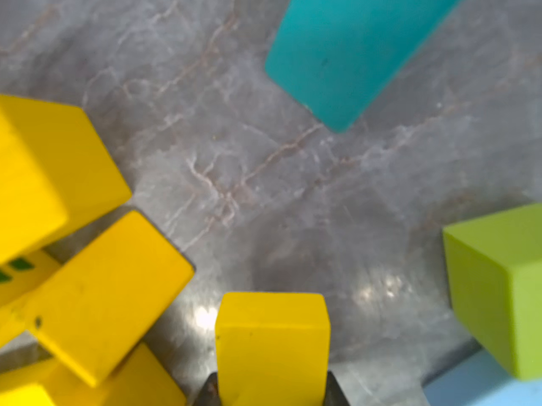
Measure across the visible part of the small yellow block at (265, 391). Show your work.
Actual span ≈ 2.9 cm
Opposite edges: (219, 391), (324, 391)
Span in the image = 324 − 219 = 105 px
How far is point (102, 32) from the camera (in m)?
0.082
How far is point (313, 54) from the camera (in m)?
0.072
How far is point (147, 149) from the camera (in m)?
0.090
